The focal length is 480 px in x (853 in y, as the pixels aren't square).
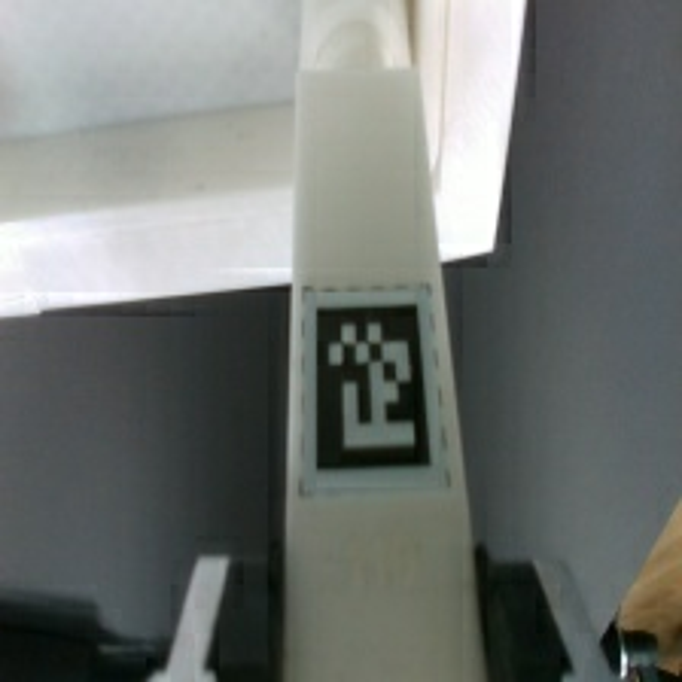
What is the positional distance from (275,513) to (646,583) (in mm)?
2353

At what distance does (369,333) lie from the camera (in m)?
0.085

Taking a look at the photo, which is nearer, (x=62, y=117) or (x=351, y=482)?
(x=351, y=482)

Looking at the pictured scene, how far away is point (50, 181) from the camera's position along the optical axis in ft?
0.559

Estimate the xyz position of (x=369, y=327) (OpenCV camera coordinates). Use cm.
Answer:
(0.4, -0.1, 8.5)

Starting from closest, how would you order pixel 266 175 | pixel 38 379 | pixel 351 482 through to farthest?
pixel 351 482 → pixel 266 175 → pixel 38 379

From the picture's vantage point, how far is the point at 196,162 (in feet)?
0.549

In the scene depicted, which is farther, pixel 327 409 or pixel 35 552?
pixel 35 552

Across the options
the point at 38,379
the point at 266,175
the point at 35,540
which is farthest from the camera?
the point at 35,540

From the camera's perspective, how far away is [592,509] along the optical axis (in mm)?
326

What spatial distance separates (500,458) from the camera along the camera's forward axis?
0.971 feet

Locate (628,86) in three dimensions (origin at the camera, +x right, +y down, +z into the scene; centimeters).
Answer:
(10.5, -5.2, 17.8)

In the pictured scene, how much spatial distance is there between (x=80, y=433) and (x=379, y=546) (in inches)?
10.21

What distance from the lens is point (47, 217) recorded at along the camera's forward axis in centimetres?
16.5

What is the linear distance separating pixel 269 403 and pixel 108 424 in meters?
0.094

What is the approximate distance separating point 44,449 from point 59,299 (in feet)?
0.439

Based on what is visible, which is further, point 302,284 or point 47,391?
point 47,391

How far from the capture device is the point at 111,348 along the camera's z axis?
244 mm

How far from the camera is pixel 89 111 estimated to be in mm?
176

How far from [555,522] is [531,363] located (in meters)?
0.114

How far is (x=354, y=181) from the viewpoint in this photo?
0.310 ft

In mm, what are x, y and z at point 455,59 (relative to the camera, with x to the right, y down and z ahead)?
(32, -45, 140)

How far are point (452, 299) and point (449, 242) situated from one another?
0.060 metres
